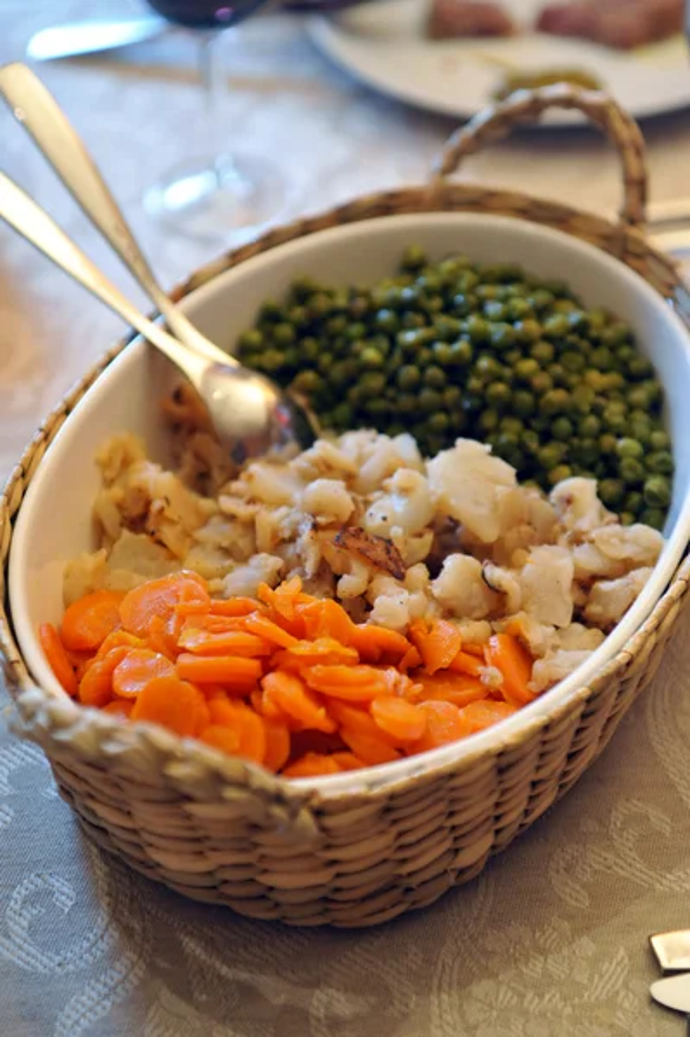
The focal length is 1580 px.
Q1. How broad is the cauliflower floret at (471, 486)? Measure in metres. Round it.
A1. 0.03 m

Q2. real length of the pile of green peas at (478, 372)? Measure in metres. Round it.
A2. 0.16 m

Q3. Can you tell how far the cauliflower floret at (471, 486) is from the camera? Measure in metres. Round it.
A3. 0.55 m

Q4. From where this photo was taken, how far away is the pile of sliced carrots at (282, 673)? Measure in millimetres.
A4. 484 mm

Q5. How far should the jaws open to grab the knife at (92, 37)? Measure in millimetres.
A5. 17 mm

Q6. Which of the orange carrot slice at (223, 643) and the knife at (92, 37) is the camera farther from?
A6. the knife

